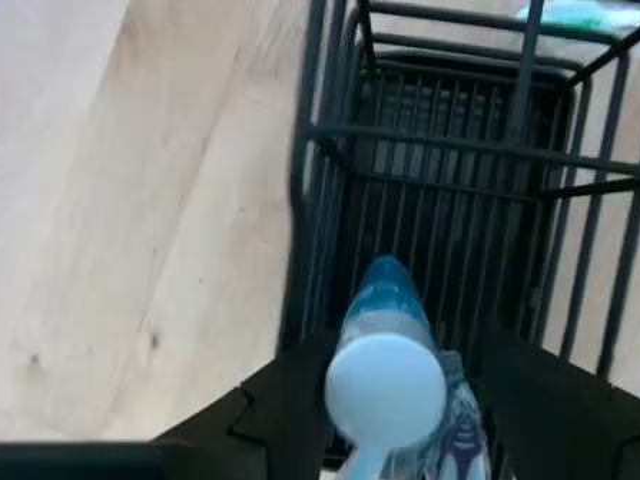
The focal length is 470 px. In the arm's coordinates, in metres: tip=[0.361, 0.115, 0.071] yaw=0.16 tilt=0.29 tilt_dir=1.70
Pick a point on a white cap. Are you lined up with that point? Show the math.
White cap: pixel (385, 394)
Where the gripper would land: (405, 343)
Offset right in the picture ≈ -0.006 m
Offset up in the picture ≈ -0.002 m
Picture right, in the arm's axes = (cos(yaw), sin(yaw)) = (cos(0.16), sin(0.16)) = (0.987, 0.159)
Picture up, in the arm's axes = (-sin(yaw), cos(yaw)) = (-0.159, 0.987)
Move = offset right · picture right + offset up · picture up = -0.006 · (0.987, 0.159) + (-0.002) · (-0.159, 0.987) = (-0.006, -0.003) m
Goal = tip + move = (0.361, 0.115) + (-0.006, -0.003) = (0.355, 0.112) m
Length of the move = √((-0.006)² + (-0.003)²) = 0.007 m
Lined up (within 0.02 m)? 0.007 < 0.02, so yes
